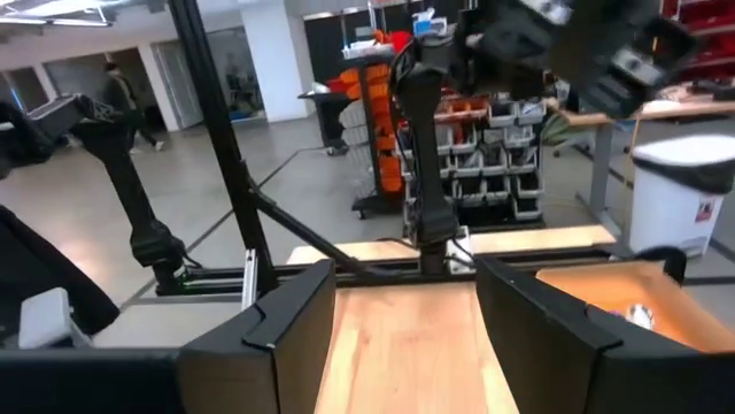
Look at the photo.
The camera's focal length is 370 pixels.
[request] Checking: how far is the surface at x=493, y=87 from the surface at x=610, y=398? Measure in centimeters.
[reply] 37.0 centimeters.
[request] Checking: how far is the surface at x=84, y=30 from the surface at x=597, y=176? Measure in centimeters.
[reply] 592.1 centimeters.
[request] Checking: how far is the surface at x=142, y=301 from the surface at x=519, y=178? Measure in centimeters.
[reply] 248.1 centimeters.
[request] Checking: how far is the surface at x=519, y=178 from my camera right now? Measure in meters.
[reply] 2.285 meters.
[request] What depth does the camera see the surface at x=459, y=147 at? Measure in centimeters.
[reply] 222.8 centimeters.
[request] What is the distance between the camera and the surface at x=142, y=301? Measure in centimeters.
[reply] 232.2 centimeters.
